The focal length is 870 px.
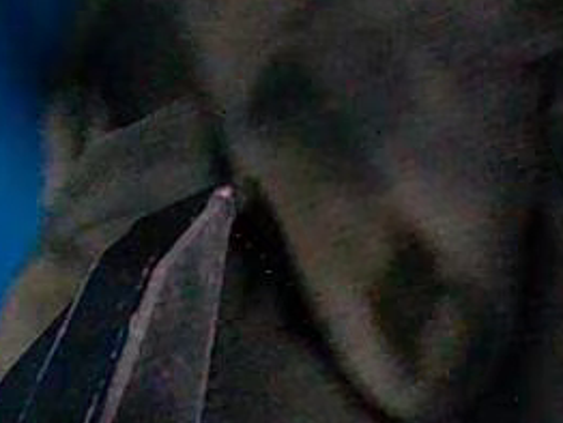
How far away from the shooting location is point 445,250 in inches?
4.29

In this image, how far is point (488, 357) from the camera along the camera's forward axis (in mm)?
110

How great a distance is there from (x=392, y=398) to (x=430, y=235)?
2.1 cm

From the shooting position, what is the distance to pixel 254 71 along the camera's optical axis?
114 millimetres

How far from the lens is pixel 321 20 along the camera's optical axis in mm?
107

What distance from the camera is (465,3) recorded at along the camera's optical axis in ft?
0.342

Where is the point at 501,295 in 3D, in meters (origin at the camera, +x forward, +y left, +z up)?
(0.109, -0.028, -0.011)

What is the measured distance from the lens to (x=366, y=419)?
4.43 inches

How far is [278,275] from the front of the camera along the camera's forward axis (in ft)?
0.378

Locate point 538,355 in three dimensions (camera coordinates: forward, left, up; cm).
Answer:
(10.9, -3.2, -1.8)

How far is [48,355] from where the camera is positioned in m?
0.082

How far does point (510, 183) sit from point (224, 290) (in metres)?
0.040

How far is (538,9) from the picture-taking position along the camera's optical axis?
0.341 feet

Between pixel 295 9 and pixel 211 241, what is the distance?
32 mm

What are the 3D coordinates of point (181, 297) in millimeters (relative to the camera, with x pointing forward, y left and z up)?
(92, 10, -8)

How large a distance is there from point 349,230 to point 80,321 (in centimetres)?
3.8

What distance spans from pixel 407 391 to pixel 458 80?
0.129 ft
